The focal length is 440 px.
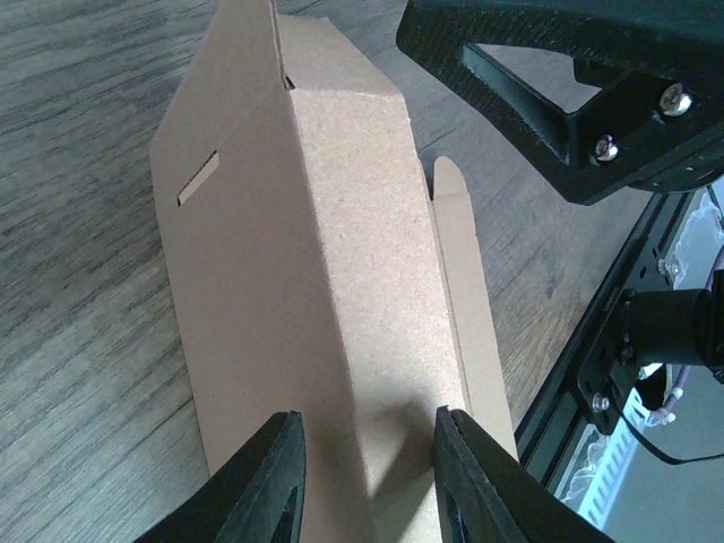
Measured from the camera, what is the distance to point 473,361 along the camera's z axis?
0.29 metres

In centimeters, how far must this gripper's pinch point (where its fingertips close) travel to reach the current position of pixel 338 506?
1.8

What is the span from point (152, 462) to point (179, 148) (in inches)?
4.99

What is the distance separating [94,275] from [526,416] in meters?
0.29

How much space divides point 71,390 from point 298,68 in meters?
0.15

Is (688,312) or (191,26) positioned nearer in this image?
(191,26)

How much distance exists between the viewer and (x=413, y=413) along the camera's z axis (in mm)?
93

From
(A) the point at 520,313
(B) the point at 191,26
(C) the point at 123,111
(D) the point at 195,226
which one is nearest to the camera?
(D) the point at 195,226

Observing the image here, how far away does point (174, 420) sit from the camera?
0.617ft

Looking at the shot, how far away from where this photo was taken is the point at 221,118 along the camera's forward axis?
0.12m

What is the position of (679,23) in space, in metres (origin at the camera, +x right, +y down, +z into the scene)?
(0.060, -0.049, 0.085)

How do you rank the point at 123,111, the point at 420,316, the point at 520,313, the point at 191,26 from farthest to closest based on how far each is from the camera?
the point at 520,313 → the point at 191,26 → the point at 123,111 → the point at 420,316

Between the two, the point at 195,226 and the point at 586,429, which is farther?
the point at 586,429

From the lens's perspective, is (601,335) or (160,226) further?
(601,335)

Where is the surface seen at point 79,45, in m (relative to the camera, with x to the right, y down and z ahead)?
(-0.119, -0.095, 0.182)

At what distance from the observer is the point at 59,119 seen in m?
0.17

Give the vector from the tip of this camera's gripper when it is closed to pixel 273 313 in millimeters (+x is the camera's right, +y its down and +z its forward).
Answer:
(-24, -25, 14)

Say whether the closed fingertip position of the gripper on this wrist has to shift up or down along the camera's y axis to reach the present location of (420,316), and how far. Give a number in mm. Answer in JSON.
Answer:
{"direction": "up", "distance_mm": 26}

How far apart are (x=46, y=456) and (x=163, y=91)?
6.18 inches

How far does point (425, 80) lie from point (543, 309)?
190 mm

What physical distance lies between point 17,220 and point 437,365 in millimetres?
166

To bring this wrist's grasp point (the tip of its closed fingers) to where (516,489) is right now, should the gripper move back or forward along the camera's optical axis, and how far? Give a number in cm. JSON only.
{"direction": "back", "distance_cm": 3.5}

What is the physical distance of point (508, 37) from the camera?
0.316 ft

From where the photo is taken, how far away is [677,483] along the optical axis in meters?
0.44

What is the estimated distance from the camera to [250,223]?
0.363 ft

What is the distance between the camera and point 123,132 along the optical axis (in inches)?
7.39

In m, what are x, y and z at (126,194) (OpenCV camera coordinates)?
(-0.102, -0.034, 0.186)
